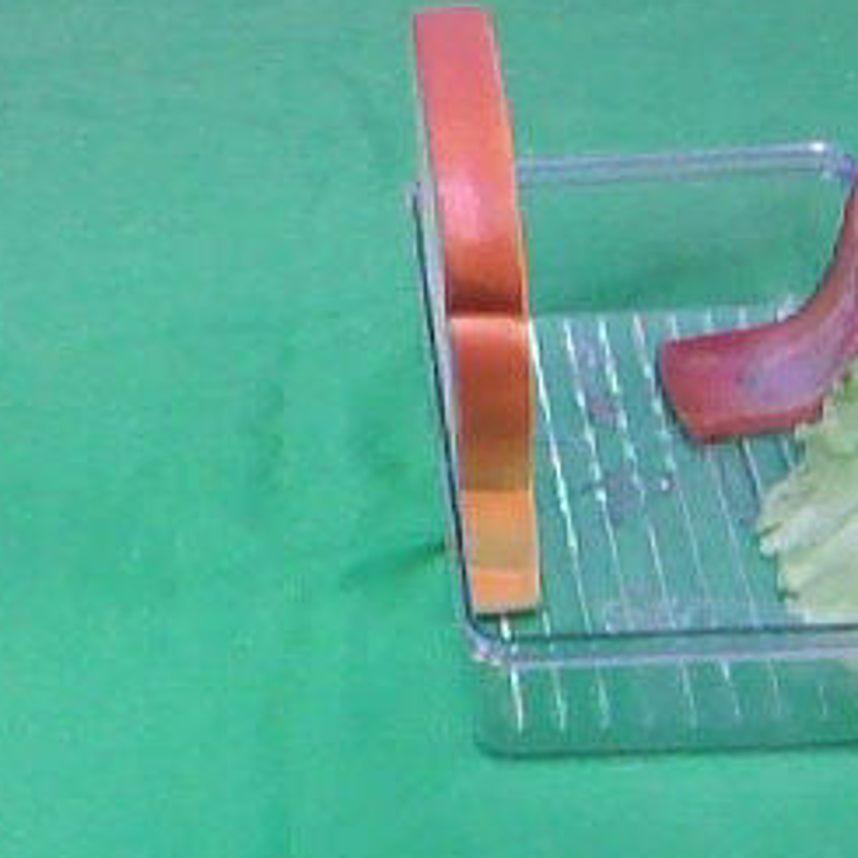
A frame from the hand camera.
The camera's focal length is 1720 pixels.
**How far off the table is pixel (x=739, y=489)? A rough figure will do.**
Its height is 0 centimeters.

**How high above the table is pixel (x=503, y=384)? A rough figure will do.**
It's 9 centimeters up.

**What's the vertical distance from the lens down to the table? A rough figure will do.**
The camera is at 36 centimeters.

